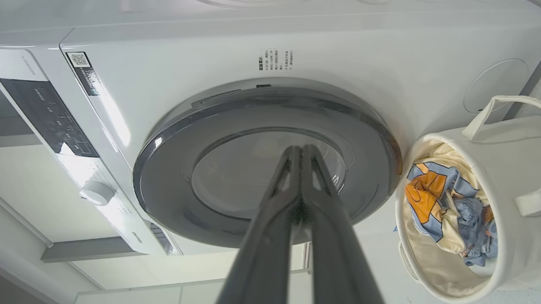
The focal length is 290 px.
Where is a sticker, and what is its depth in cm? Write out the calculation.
Pixel: (276, 59)
Edges: (257, 59), (293, 59)
Apparent size = 293 - 257 = 36 px
Physical size ≈ 5.0 cm
Depth = focal length · physical size / apparent size = 290 · 5.0 / 36 = 40.3 cm
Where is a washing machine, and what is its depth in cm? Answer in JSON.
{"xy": [191, 60], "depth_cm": 38.2}
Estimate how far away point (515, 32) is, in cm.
42.3
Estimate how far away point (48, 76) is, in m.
0.377
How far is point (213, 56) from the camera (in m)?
0.381
